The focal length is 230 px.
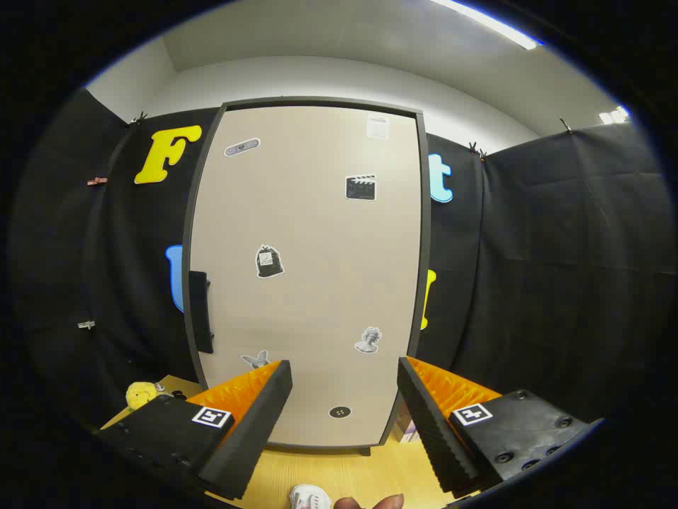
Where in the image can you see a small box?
(407, 431)

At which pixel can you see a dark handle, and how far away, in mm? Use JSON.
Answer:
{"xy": [200, 311], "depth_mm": 323}

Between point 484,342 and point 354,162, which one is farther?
point 484,342

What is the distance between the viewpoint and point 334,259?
0.345 m

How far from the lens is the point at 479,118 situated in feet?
3.371

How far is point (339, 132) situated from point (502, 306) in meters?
0.840

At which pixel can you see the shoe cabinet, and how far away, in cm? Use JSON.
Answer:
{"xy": [311, 233], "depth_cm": 34.3}

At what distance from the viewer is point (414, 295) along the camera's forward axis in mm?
353

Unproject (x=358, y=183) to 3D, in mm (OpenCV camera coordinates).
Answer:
(30, -128, 347)

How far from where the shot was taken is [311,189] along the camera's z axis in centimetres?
34.3

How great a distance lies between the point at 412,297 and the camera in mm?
353

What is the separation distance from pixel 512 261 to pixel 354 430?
0.810 m

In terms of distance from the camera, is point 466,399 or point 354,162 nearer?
point 466,399

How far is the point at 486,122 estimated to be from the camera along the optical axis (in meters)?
1.030

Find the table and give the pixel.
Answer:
[340,474]

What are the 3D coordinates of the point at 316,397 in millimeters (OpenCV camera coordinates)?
(-44, 298, 345)

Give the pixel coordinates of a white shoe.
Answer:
(309, 497)

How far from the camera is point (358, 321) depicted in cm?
34.8

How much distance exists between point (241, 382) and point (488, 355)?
93.9cm

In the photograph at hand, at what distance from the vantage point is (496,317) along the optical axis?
0.706m

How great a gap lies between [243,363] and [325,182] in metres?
0.370

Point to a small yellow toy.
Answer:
(142, 394)

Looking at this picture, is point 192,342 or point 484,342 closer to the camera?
point 192,342
